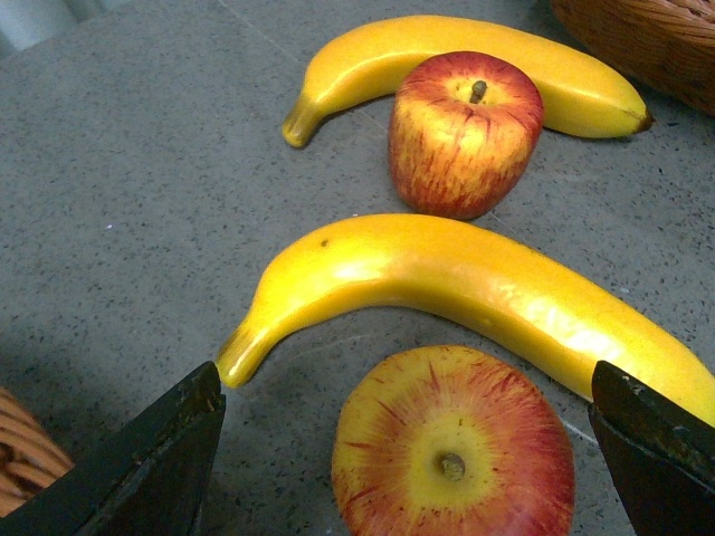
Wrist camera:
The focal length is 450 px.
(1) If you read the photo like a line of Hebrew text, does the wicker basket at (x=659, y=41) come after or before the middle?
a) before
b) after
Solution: a) before
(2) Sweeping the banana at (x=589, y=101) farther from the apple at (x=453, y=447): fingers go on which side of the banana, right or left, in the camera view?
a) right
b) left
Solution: b) left
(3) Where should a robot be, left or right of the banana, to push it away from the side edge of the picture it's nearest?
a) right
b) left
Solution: a) right
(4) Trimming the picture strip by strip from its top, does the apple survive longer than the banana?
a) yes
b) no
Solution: a) yes
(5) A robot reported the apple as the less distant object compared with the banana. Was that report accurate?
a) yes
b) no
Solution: a) yes
